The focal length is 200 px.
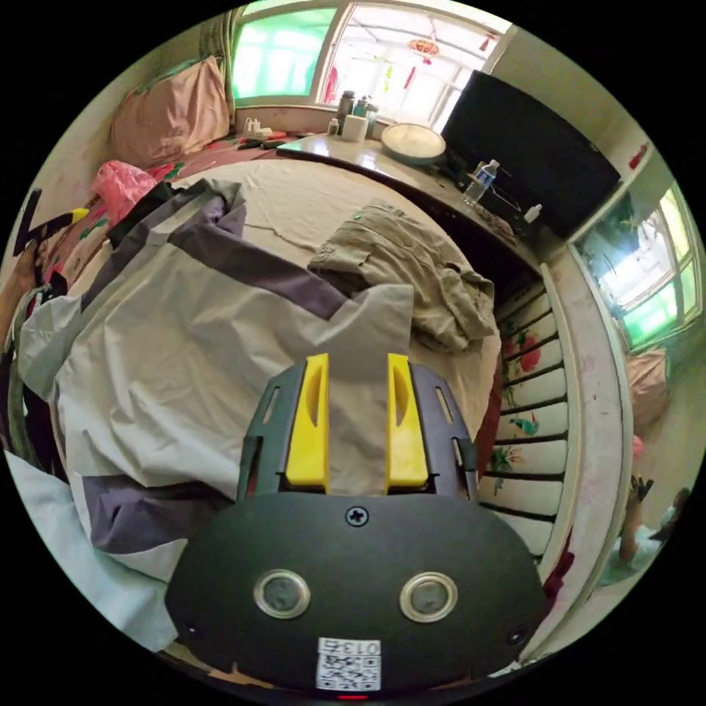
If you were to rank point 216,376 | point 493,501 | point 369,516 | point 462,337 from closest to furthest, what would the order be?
point 369,516
point 216,376
point 462,337
point 493,501

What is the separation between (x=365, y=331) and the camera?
309mm

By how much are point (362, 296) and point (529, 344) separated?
0.887 meters

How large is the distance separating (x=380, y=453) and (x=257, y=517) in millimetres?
276

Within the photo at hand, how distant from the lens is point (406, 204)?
0.613 metres

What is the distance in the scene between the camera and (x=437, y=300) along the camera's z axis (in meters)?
0.403

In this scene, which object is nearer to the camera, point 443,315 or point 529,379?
point 443,315

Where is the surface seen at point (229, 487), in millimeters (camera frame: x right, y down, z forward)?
(-184, 191, 233)

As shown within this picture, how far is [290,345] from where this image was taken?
0.310 metres

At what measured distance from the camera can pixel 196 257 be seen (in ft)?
0.887

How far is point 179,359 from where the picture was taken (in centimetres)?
26.8

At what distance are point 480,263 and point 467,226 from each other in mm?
229

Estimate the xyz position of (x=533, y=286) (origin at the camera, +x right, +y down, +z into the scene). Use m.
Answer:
(0.923, -0.364, 0.780)

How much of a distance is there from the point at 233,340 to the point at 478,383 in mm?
495

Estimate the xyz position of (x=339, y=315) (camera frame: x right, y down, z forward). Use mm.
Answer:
(-24, -67, 324)

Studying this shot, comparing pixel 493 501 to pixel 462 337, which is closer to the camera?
pixel 462 337

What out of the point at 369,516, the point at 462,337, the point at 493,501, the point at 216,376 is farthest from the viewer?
the point at 493,501

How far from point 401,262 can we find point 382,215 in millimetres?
139

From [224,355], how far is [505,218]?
4.190ft

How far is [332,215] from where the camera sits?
0.498 m

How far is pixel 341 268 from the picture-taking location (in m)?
0.373

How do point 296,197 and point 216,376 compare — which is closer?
point 216,376

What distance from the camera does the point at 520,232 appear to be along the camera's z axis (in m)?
0.749
